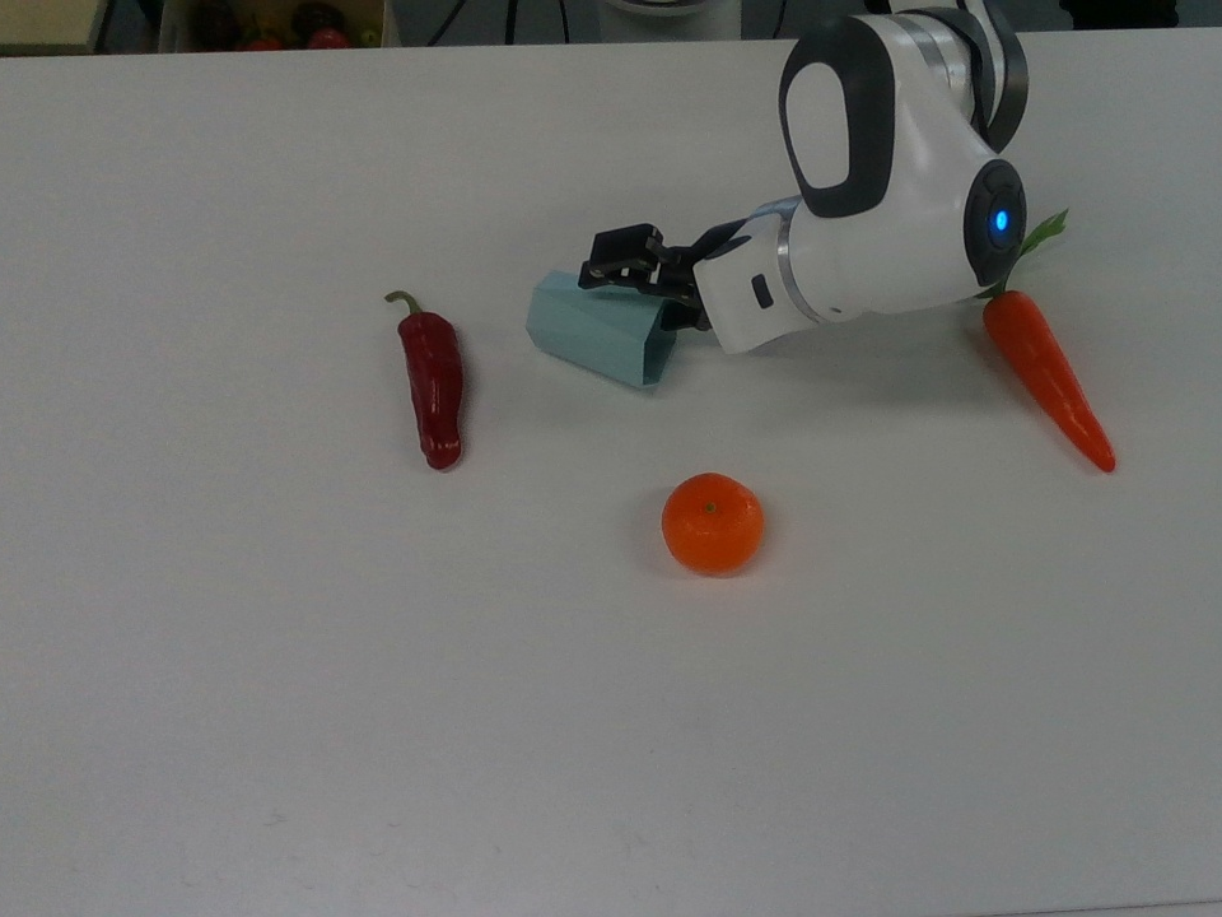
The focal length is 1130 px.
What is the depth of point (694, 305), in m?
0.861
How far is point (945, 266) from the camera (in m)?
0.653
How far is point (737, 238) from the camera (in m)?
0.731
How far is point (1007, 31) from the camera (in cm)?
73.6
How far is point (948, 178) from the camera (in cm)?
64.0
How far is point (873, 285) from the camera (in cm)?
68.8
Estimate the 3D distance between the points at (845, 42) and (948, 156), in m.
0.089
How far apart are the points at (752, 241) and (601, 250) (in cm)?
15.3
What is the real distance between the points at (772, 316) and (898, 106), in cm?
15.4
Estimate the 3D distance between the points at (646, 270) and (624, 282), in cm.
1.9
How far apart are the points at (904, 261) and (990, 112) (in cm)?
13.0
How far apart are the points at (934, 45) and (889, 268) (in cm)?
13.6
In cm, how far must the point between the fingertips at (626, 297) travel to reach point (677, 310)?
4.3
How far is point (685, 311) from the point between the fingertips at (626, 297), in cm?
4.8
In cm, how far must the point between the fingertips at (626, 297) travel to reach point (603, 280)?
5.6
